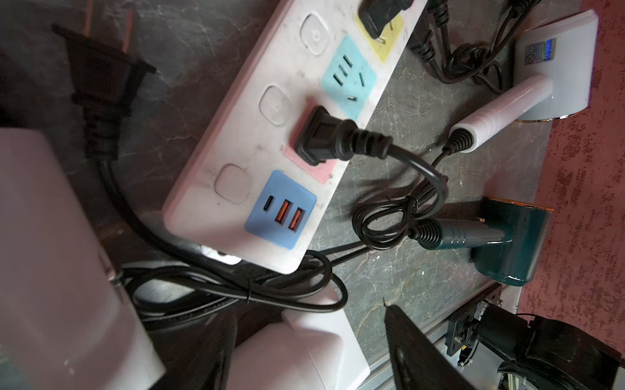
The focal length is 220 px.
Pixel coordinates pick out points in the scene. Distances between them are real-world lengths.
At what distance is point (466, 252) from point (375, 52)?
0.342 metres

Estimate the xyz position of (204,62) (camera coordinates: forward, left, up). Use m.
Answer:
(0.116, 0.056, 0.065)

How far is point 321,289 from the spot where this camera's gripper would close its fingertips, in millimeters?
57

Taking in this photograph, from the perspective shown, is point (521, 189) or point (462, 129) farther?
point (521, 189)

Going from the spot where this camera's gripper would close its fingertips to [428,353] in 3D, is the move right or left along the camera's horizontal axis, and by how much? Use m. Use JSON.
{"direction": "right", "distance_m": 0.037}

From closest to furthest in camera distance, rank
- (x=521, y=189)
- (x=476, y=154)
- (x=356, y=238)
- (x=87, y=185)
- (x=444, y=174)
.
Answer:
(x=87, y=185)
(x=356, y=238)
(x=444, y=174)
(x=476, y=154)
(x=521, y=189)

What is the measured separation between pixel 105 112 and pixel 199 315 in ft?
0.348

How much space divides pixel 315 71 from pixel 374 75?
46mm

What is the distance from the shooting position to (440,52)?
22.5 cm

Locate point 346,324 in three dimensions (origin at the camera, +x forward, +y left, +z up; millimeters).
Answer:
(152, -25, -85)

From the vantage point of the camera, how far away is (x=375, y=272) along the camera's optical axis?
230 mm

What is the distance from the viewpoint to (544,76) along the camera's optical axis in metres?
0.280

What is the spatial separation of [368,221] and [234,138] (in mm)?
123

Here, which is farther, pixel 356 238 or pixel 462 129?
pixel 462 129

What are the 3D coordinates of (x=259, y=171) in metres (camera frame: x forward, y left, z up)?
(0.111, 0.026, 0.011)

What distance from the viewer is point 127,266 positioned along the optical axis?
113mm

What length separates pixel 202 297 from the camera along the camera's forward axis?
0.135m

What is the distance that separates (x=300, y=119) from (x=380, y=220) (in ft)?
0.454

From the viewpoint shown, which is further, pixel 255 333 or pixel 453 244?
pixel 453 244

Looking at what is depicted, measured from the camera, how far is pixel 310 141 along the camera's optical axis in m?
0.111

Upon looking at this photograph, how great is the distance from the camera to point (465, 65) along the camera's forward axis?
0.231 metres

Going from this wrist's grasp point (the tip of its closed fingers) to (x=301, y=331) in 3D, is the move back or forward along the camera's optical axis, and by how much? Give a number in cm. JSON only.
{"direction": "forward", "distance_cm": 4.3}

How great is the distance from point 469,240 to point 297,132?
25.1cm

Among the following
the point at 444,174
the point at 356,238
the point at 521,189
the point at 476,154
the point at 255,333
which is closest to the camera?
the point at 255,333

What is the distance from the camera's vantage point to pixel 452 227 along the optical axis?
0.791 feet

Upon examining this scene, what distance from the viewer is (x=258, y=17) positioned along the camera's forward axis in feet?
0.416

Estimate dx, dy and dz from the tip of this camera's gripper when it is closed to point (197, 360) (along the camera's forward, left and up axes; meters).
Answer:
(-0.029, 0.034, 0.003)
